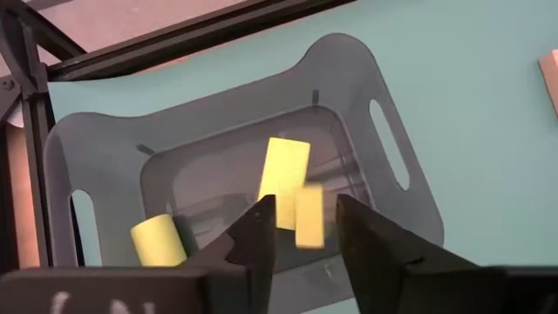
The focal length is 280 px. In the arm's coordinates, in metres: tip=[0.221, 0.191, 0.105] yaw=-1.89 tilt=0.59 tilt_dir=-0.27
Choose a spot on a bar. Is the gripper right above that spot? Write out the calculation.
Bar: at (284, 179)
Where the gripper would land: (299, 219)
Gap right in the picture ≈ -0.011 m
Gap up in the picture ≈ 0.027 m
Picture right, in the arm's axes = (cos(yaw), sin(yaw)) = (cos(-1.89), sin(-1.89)) = (-0.314, -0.949)
Picture up, in the arm's axes = (-sin(yaw), cos(yaw)) = (0.949, -0.314)
Move = gap right × picture right + gap up × picture up = -0.011 × (-0.314, -0.949) + 0.027 × (0.949, -0.314) = (0.029, 0.002) m
Target = tip + move = (0.221, 0.191) + (0.029, 0.002) = (0.250, 0.193) m
Length of the move = √(0.029² + 0.002²) = 0.029 m
Lined up (within 0.02 m)? 0.029 ≥ 0.02, so no
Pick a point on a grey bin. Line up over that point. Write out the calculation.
Grey bin: at (384, 148)
Where the gripper would land: (299, 219)
Gap right in the picture ≈ 0.069 m
Gap up in the picture ≈ 0.055 m
Picture right, in the arm's axes = (cos(yaw), sin(yaw)) = (cos(-1.89), sin(-1.89)) = (-0.314, -0.949)
Picture up, in the arm's axes = (-sin(yaw), cos(yaw)) = (0.949, -0.314)
Move = gap right × picture right + gap up × picture up = 0.069 × (-0.314, -0.949) + 0.055 × (0.949, -0.314) = (0.031, -0.083) m
Target = tip + move = (0.221, 0.191) + (0.031, -0.083) = (0.252, 0.108) m
Length of the move = √(0.031² + (-0.083)²) = 0.089 m
Lined up before moving (within 0.02 m)? 0.089 ≥ 0.02, so no
